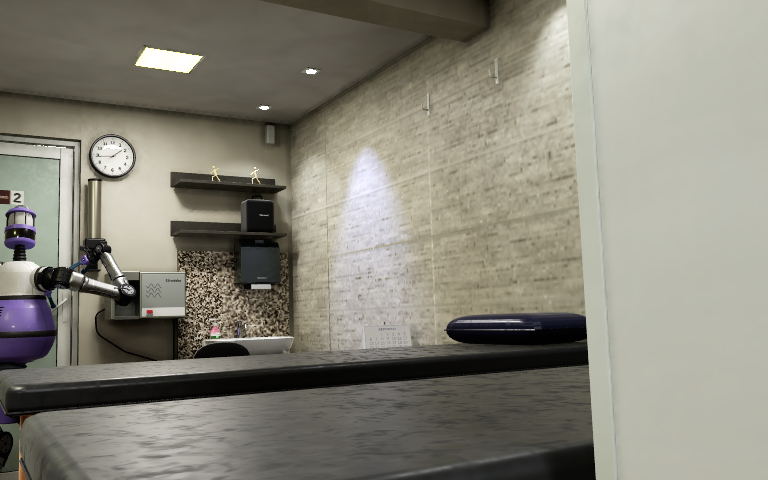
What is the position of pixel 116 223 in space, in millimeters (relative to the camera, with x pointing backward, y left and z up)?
(-4576, 1711, 106)

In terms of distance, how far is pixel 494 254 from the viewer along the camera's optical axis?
10.465ft

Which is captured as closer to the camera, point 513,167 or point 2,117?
point 513,167

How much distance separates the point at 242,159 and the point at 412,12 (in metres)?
2.316

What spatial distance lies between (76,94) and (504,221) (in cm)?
287.3

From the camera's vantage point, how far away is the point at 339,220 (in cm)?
452.7

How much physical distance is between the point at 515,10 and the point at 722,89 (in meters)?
2.807

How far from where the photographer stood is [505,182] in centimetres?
313.7

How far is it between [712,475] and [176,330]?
178.26 inches

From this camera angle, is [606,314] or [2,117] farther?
[2,117]

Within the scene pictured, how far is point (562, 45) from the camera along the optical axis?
285.6cm

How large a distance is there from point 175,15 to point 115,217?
5.596 feet

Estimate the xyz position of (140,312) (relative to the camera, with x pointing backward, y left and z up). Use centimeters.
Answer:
(-436.0, 148.5, -44.2)

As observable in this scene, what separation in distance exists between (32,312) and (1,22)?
4.594 ft

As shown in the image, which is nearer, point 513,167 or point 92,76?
point 513,167

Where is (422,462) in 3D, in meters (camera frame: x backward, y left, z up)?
(-0.577, -0.031, -0.179)

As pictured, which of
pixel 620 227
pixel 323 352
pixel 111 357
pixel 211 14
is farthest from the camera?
pixel 111 357

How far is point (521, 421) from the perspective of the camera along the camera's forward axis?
776 millimetres

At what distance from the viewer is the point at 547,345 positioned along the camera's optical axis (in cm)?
248.1

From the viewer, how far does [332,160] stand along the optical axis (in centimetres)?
463.7

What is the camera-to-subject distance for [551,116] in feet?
9.514

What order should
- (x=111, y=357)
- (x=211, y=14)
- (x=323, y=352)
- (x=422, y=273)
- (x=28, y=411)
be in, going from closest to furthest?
(x=28, y=411)
(x=323, y=352)
(x=211, y=14)
(x=422, y=273)
(x=111, y=357)

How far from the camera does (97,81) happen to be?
165.51 inches
